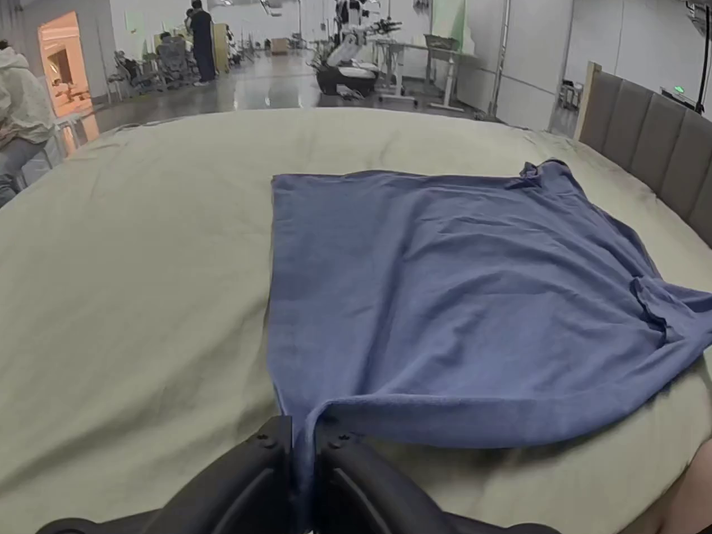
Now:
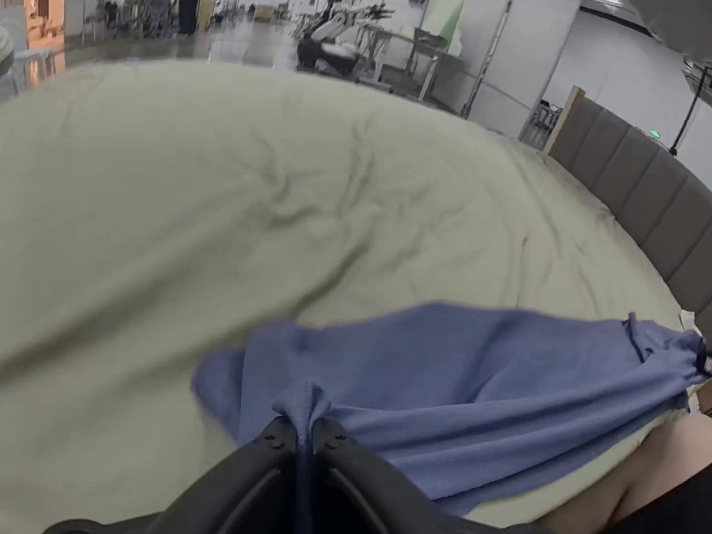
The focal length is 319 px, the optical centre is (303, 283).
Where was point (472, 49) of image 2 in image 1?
[485, 43]
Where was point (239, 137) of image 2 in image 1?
[253, 195]
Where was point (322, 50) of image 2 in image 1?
[341, 74]
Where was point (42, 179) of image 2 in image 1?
[75, 262]
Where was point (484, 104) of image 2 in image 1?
[508, 98]
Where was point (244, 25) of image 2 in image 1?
[263, 61]
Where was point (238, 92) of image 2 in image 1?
[254, 143]
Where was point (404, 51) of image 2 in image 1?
[420, 60]
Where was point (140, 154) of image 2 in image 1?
[161, 228]
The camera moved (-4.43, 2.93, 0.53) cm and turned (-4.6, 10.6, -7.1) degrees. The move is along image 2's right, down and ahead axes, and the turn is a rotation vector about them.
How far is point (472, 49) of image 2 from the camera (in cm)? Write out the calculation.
In image 1: (485, 43)
Lens distortion: too large to triangulate
Depth ≈ 273.0 cm
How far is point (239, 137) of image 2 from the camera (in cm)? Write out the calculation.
In image 1: (253, 195)
Lens distortion: too large to triangulate
Depth ≈ 41.6 cm
